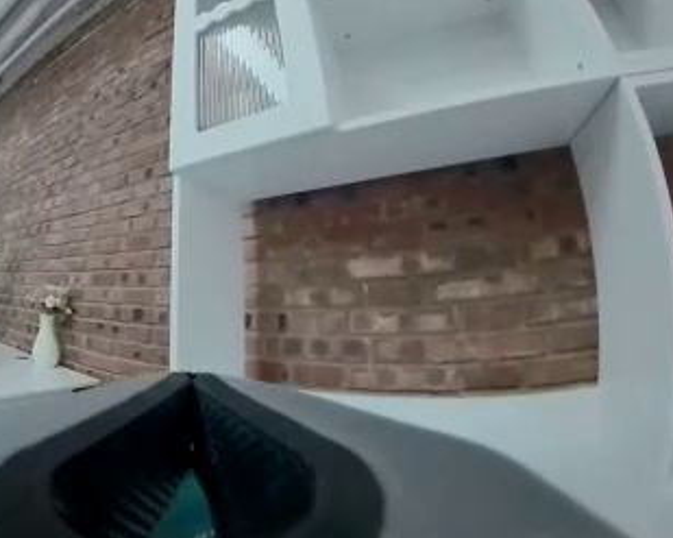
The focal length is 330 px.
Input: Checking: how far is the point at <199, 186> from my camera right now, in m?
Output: 0.605 meters
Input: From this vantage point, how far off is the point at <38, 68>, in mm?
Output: 1282 millimeters
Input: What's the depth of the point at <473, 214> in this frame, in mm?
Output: 733 millimeters
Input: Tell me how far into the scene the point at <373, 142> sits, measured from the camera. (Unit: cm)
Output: 53.2 centimeters
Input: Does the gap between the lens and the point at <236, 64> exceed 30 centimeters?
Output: Yes
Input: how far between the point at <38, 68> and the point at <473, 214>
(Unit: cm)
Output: 252.9 centimeters
